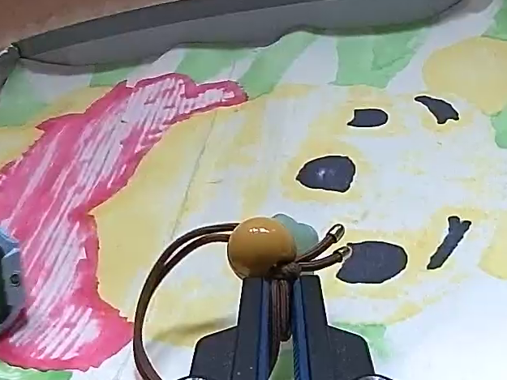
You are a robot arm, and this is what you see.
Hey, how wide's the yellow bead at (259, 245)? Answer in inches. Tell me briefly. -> Looks like 0.7 inches.
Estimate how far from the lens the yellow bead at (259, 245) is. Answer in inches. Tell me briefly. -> Maybe 4.8 inches.
